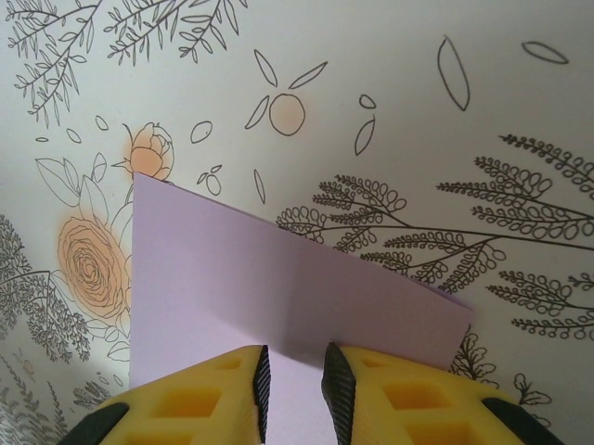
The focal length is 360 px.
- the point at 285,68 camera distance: 7.9cm
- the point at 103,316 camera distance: 13.5cm
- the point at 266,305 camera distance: 9.7cm
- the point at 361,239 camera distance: 8.0cm
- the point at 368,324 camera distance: 8.5cm
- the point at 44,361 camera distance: 16.8cm
